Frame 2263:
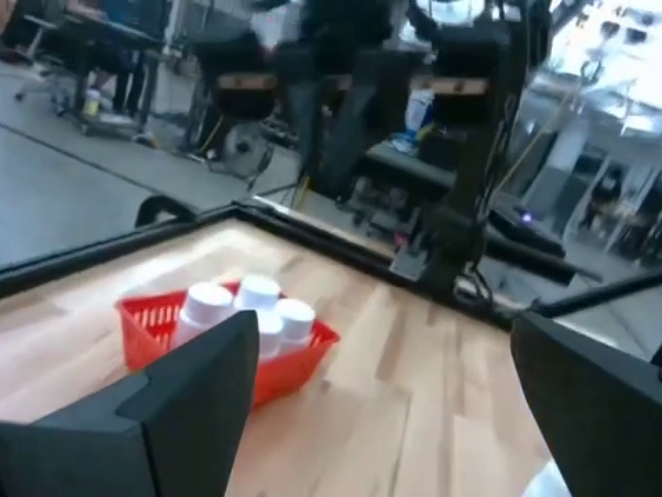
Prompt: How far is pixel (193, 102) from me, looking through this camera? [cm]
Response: 431.9

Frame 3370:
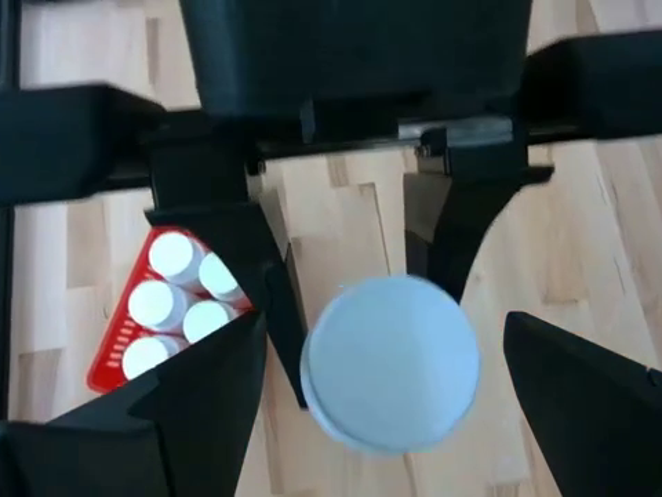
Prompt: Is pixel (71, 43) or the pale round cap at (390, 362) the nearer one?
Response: pale round cap at (390, 362)

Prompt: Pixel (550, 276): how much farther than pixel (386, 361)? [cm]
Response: 31.7

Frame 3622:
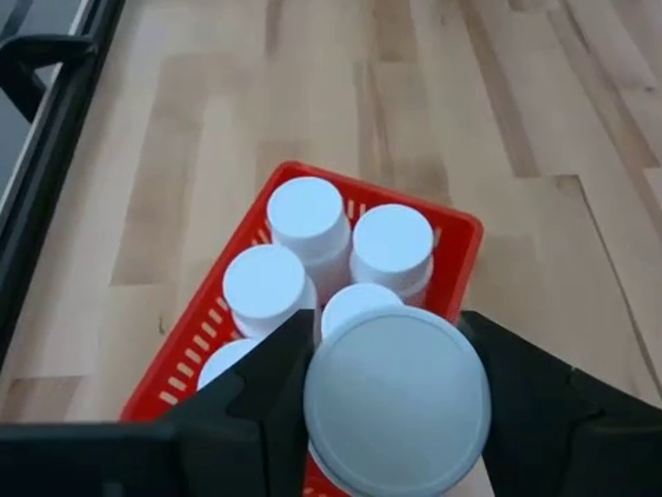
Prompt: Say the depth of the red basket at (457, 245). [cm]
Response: 21.7

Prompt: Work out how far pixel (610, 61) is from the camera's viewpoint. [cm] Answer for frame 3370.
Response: 10.4

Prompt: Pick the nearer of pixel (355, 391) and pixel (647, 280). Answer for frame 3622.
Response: pixel (355, 391)

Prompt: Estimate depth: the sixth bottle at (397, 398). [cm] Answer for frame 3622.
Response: 8.1

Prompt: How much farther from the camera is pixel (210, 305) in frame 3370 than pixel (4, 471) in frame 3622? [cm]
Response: 30.9

